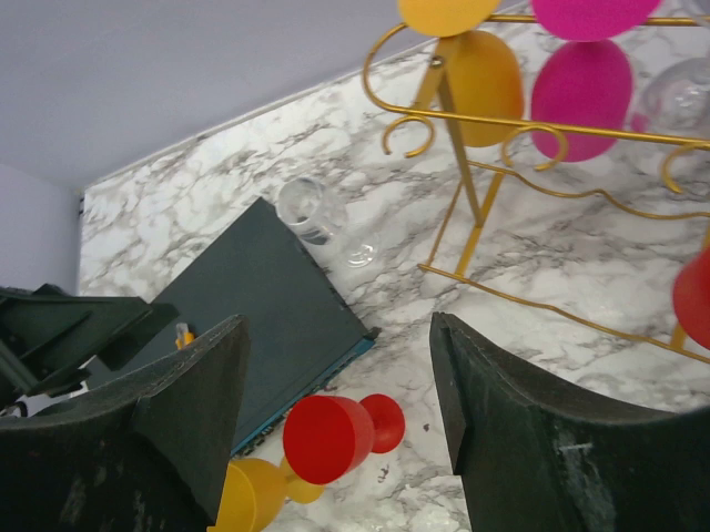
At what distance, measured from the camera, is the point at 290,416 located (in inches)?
17.62

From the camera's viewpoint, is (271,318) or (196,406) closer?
(196,406)

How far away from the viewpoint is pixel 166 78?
2.332 ft

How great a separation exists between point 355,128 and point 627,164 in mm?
392

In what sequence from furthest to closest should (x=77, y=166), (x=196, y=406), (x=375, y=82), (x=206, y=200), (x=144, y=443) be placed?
(x=77, y=166)
(x=206, y=200)
(x=375, y=82)
(x=196, y=406)
(x=144, y=443)

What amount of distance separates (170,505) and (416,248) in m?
0.547

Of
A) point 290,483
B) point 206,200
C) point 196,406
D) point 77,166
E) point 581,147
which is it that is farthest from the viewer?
point 77,166

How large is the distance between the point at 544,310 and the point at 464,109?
0.286 m

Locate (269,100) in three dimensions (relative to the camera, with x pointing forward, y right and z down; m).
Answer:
(0.788, -0.163, -0.308)

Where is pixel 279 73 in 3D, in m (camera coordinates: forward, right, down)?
(0.736, -0.135, -0.333)

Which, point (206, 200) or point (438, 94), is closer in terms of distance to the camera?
point (438, 94)

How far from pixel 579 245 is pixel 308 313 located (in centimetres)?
36.1

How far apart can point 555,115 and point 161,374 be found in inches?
14.06

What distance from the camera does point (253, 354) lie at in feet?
2.043

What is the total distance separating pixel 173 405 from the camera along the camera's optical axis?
8.9cm

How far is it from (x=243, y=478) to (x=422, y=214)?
40.4 cm

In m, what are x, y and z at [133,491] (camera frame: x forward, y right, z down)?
(0.074, -0.038, 0.038)

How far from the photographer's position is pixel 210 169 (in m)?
0.805

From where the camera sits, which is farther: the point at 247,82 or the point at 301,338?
the point at 247,82

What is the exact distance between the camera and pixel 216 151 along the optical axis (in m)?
0.810

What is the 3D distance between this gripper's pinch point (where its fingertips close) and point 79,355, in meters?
0.237

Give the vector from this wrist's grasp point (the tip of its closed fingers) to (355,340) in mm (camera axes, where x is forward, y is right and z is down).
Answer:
(420, 2, 74)

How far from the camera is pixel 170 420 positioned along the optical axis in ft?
0.287

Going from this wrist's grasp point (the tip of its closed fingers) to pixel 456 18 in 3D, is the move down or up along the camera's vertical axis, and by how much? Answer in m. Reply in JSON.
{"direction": "up", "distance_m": 0.184}

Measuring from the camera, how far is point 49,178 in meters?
0.910

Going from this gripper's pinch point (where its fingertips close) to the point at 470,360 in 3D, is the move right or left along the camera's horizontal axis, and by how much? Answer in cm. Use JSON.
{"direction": "right", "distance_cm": 3.2}

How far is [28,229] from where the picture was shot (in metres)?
0.854
